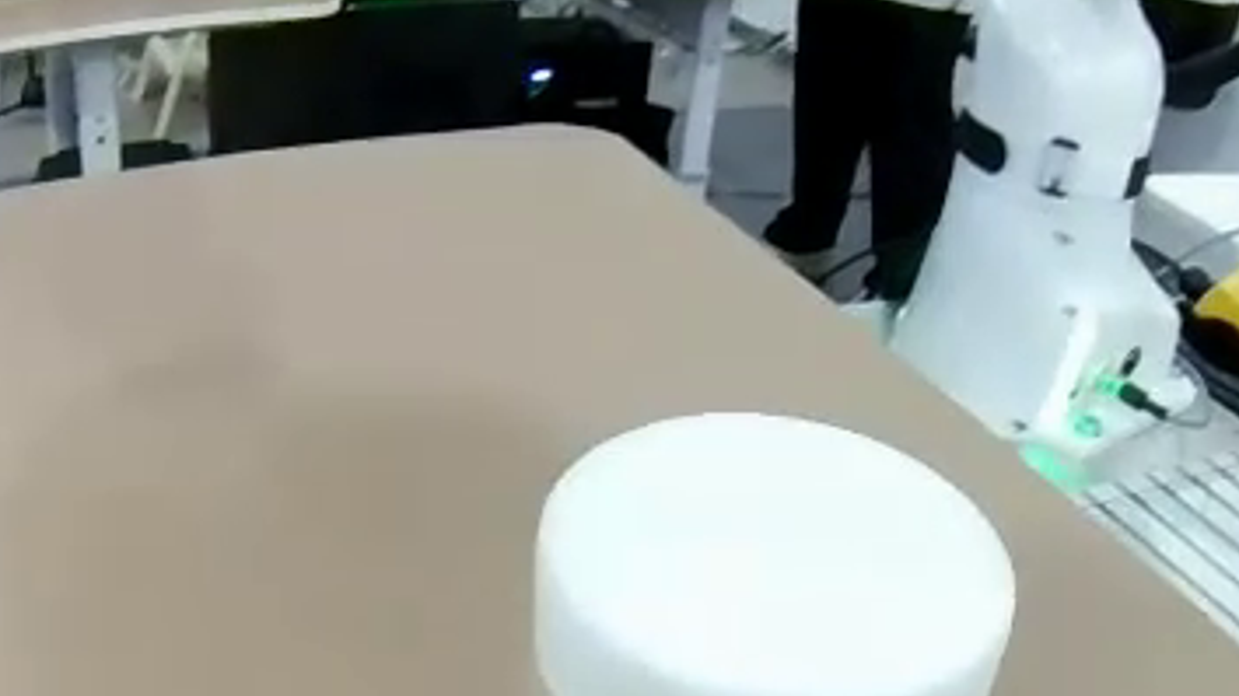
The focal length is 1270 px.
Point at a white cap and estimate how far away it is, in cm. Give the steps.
Position in the image: (778, 599)
Edges: (541, 553), (996, 666)
Size in pixels = √((996 − 541)² + (666 − 553)²) = 469 px
True size ≈ 4.5 cm
Distance from the camera = focal length × true size ÷ size in pixels = 1270 × 4.5 ÷ 469 = 12.2 cm
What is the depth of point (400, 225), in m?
0.596
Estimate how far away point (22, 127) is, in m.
3.052
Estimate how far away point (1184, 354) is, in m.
0.852
